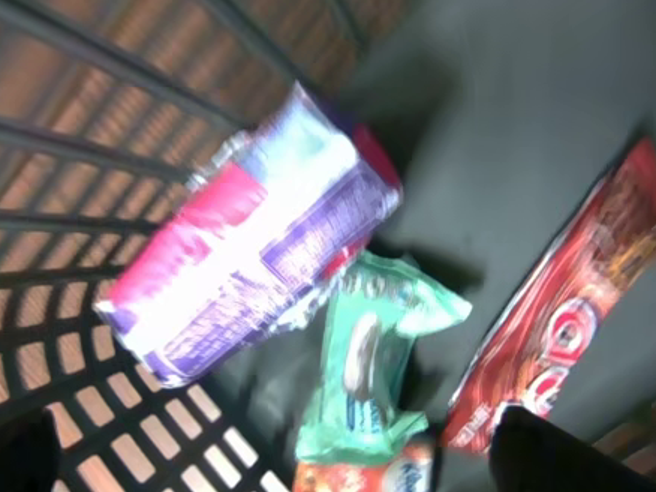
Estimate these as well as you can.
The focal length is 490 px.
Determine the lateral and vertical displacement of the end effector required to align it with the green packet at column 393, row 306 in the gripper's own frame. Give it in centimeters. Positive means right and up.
+6.3, -6.0
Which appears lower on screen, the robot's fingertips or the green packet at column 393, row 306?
the robot's fingertips
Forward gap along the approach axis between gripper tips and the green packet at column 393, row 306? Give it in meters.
0.146
